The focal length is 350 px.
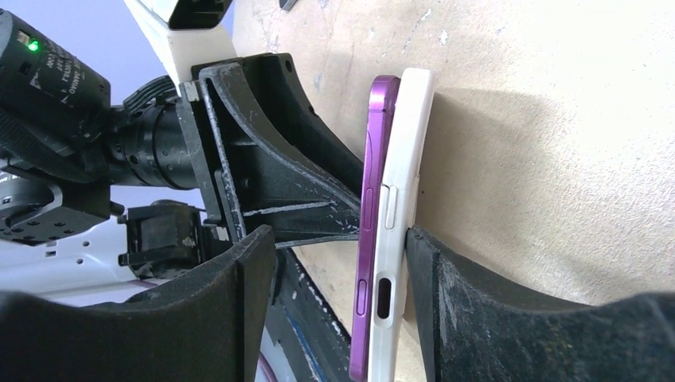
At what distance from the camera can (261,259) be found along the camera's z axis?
0.121 m

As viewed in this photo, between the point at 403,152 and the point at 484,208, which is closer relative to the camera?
the point at 403,152

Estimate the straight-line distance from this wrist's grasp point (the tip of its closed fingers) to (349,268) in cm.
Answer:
14.0

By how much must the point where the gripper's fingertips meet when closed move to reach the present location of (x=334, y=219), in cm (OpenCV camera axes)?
(-0.4, -0.3, 4.3)

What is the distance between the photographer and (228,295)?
0.087 m

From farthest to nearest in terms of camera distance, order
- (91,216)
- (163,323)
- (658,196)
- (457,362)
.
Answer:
(91,216) > (658,196) > (457,362) > (163,323)

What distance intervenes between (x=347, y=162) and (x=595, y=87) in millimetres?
131

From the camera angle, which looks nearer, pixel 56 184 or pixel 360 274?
pixel 360 274

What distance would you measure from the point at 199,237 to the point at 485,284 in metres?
0.390

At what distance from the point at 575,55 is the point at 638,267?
0.268 ft

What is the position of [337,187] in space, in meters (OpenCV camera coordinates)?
(-0.003, -0.005, 0.183)

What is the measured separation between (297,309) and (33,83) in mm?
285

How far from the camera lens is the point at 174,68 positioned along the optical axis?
169 mm

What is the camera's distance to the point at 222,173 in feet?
0.603

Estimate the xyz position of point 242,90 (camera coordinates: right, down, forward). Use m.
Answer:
(-0.050, -0.053, 0.171)

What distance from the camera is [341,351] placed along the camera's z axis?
11.43 inches

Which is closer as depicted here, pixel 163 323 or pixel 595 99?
pixel 163 323

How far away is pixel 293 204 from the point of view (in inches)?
7.60

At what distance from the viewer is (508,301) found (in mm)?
69

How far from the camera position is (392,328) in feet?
0.495

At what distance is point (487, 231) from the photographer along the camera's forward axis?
17.0 cm

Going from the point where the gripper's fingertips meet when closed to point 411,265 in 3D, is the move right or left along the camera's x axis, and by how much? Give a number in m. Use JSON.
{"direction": "right", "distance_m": 0.028}

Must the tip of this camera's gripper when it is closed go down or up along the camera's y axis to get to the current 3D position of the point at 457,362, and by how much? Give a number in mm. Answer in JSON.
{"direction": "down", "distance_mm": 24}

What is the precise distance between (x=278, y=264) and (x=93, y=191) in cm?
20.0

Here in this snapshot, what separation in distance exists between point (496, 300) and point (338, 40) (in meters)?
0.262

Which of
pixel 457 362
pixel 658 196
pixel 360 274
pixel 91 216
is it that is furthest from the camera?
pixel 91 216

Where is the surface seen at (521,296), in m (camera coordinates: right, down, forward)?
(0.038, 0.021, 0.074)
